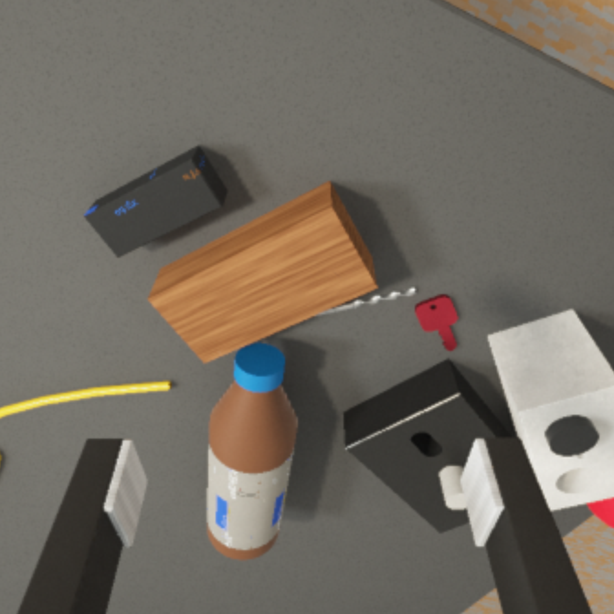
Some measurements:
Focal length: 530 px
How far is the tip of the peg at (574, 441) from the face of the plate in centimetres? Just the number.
0.8
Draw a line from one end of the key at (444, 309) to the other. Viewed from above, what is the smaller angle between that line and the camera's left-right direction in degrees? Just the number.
64
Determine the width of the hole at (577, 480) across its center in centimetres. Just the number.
2.6
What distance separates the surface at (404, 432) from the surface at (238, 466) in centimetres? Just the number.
11.0
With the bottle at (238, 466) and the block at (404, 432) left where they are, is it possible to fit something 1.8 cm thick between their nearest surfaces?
yes
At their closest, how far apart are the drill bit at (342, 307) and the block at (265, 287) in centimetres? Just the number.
1.4
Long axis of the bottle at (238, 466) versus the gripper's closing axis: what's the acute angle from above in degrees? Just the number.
83
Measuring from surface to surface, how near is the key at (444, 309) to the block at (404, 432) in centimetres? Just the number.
0.9
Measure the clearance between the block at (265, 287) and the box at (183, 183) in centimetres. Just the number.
2.1
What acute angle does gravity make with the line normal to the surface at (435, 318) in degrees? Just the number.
0
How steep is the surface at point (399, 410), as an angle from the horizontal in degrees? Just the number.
89
